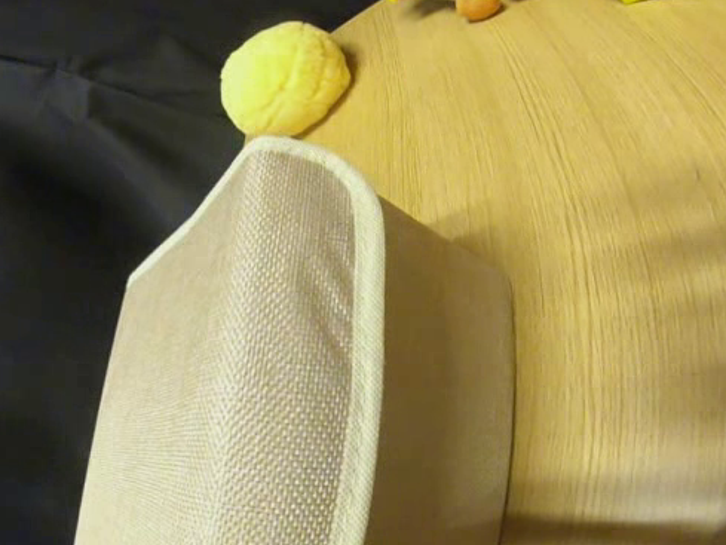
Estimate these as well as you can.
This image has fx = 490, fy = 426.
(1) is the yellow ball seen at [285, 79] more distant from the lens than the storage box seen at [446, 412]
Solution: yes
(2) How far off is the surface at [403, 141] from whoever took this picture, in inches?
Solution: about 18.2 in
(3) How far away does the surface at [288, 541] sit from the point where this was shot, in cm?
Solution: about 10.7 cm
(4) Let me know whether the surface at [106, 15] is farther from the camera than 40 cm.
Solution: yes
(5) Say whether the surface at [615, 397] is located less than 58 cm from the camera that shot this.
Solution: yes
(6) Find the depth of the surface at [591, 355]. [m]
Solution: about 0.264 m
